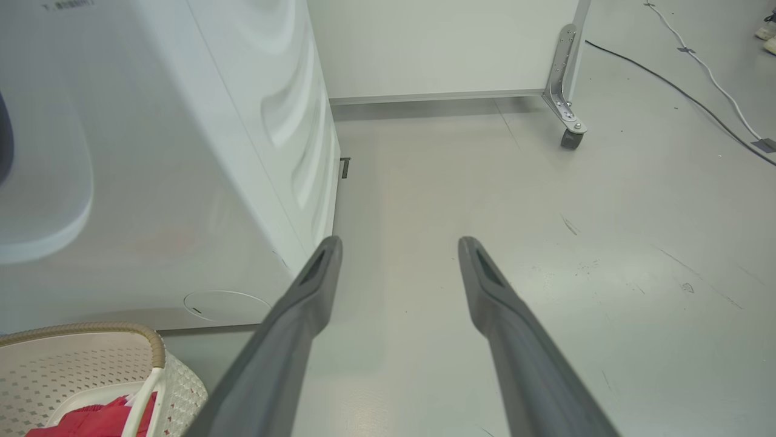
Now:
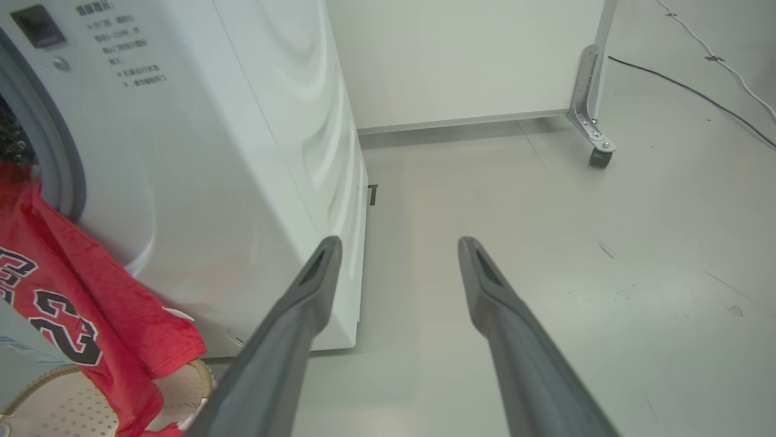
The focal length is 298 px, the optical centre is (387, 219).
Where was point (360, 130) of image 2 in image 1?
[332, 99]
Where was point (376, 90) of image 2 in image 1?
[350, 57]
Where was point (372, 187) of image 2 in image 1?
[344, 160]
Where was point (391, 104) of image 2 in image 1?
[366, 73]
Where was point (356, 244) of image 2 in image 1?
[324, 217]
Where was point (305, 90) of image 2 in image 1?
[266, 41]
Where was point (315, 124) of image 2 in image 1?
[277, 82]
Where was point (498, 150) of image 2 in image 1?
[473, 128]
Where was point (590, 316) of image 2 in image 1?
[552, 291]
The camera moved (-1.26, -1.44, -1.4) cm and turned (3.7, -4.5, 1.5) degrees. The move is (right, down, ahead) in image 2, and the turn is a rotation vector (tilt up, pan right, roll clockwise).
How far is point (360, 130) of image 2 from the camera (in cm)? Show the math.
Same point in image 1: (332, 99)
Lens distortion: small
With the camera's turn undone = (332, 99) rotated by (-3.7, 4.5, -1.5) degrees = (354, 123)
Parallax in y = 123 - 130 = -7 px, too small to triangulate
Depth ≈ 86.5 cm
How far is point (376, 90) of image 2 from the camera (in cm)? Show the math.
Same point in image 1: (350, 57)
Lens distortion: small
With the camera's turn undone = (350, 57) rotated by (-3.7, 4.5, -1.5) degrees = (371, 83)
Parallax in y = 83 - 90 = -7 px, too small to triangulate
Depth ≈ 78.5 cm
